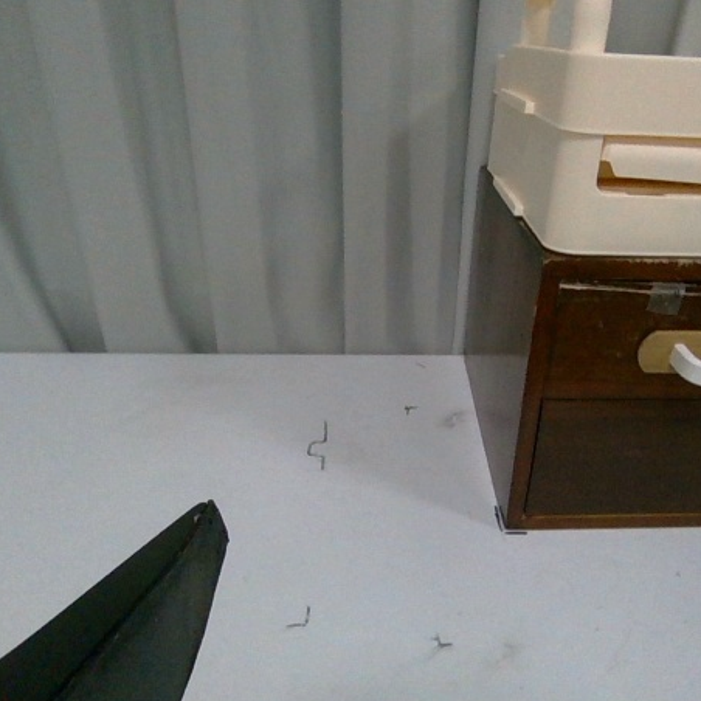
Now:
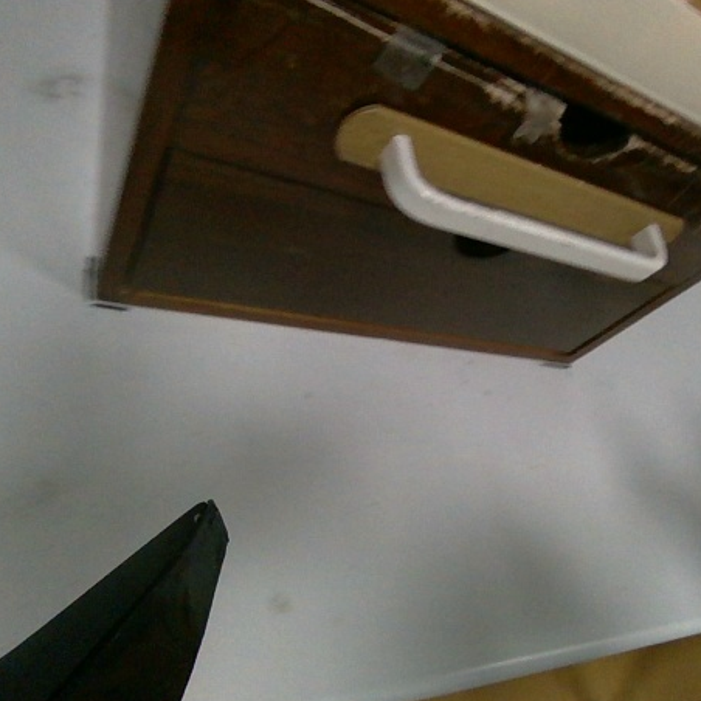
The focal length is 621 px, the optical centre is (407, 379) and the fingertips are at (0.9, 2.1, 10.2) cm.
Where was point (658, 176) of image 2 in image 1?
out of view
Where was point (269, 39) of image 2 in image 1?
[586, 317]
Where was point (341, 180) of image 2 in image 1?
[651, 388]
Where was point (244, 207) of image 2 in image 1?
[592, 427]
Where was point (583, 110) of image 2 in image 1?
out of view
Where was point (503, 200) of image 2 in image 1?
out of view
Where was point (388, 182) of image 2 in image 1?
[680, 371]
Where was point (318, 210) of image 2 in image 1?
[641, 414]
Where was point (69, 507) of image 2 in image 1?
[525, 660]
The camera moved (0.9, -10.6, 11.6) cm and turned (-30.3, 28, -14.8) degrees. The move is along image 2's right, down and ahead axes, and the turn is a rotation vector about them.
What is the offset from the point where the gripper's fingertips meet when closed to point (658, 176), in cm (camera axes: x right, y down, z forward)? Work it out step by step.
Match in image 1: out of view, so can't triangulate
Depth ≈ 29.1 cm
Right of the camera ≈ 11.9 cm
Down from the camera ≈ -9.6 cm
From the fingertips = (right, down, depth) - fingertips = (11.9, -9.6, 29.1) - (0.9, 2.1, 10.2) = (11.0, -11.7, 18.9) cm
Between the fingers? no
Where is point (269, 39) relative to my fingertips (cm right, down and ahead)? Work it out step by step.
Match in image 1: (586, 317)
Lens distortion: small
With the camera's turn undone = (586, 317) rotated by (30.3, -28, 14.8) degrees = (338, -48)
Shift in y = -48 - 39 = -87 px
Pixels from centre = -48 - 379 = -427 px
Depth = (focal length × move down - pixels from centre × move ahead) / shift = (621 × (-10.6) - (-427) × 11.6) / (-87) = (-6582.6 - (-4953.2)) / (-87) = -1629.4 / (-87) = 18.7 cm
Right of the camera ≈ -4.2 cm
Down from the camera ≈ -10.4 cm
From the fingertips = (right, down, depth) - fingertips = (-4.2, -10.4, 18.7) - (0.9, 2.1, 10.2) = (-5.1, -12.5, 8.5) cm
Between the fingers? no
